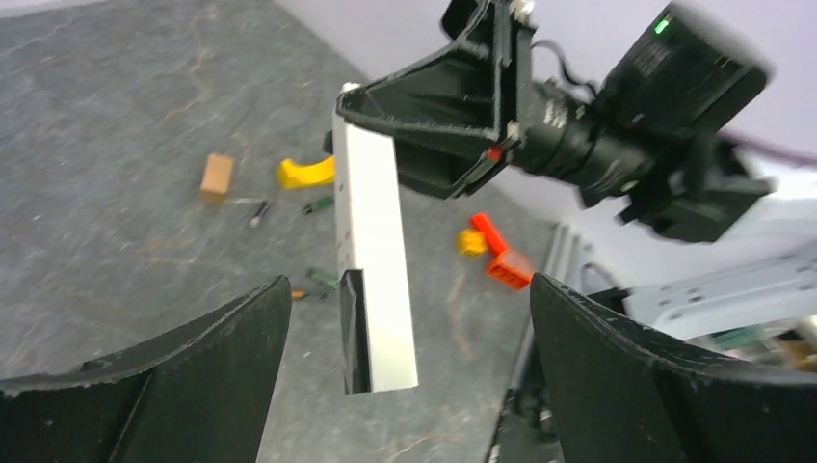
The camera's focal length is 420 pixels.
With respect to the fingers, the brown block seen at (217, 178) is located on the left.
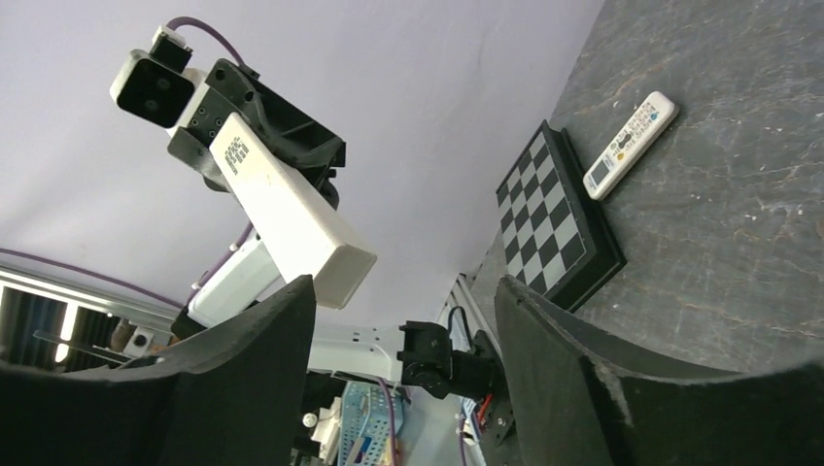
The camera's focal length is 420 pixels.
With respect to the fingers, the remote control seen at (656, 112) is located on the right.
